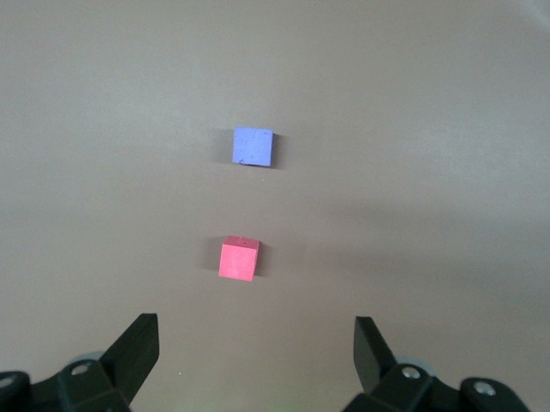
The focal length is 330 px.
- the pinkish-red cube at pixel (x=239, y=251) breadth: 0.06 metres
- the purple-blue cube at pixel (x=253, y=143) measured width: 0.06 metres
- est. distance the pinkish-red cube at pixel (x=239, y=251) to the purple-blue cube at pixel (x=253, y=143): 0.18 metres
